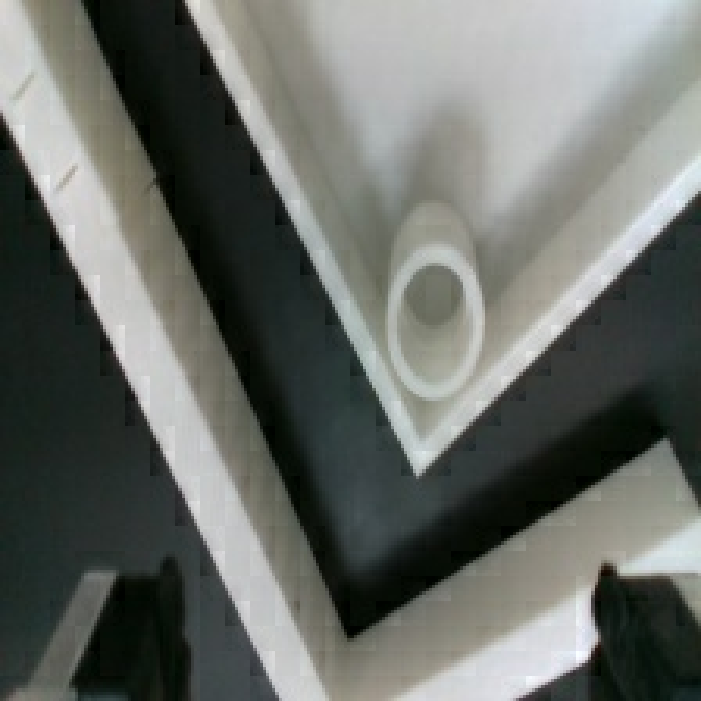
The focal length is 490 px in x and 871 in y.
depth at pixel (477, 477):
0.21 m
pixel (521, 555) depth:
0.20 m
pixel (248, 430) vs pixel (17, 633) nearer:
pixel (248, 430)
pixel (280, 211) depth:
0.19 m
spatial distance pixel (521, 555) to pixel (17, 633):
0.26 m
